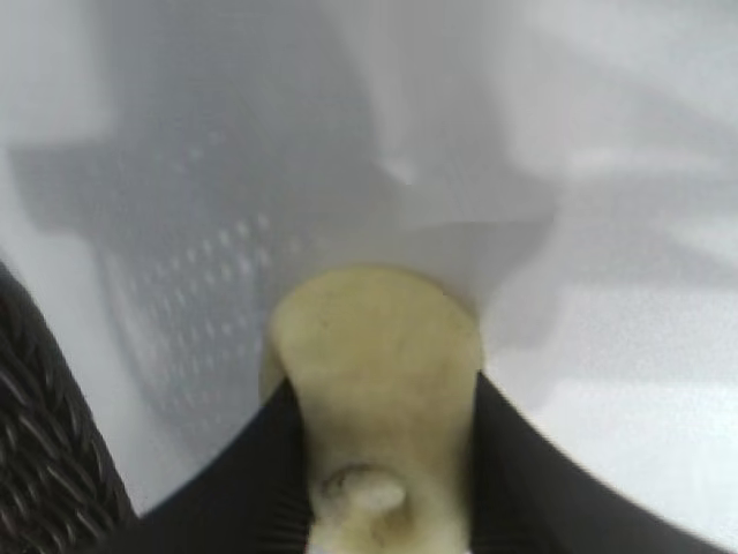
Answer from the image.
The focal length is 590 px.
nearest pick (the spot at (648, 152), the spot at (77, 142))	spot at (648, 152)
the spot at (554, 117) depth (from camera) (inches)	4.3
depth of the spot at (547, 171) (inches)	4.5
true distance the spot at (632, 189) to the spot at (557, 90) (inches)	0.9
the spot at (557, 90) z-depth (inches)	4.2
the spot at (532, 127) z distance from camera (inches)	4.4
the spot at (554, 117) to the spot at (648, 152) dist (inches)	0.7
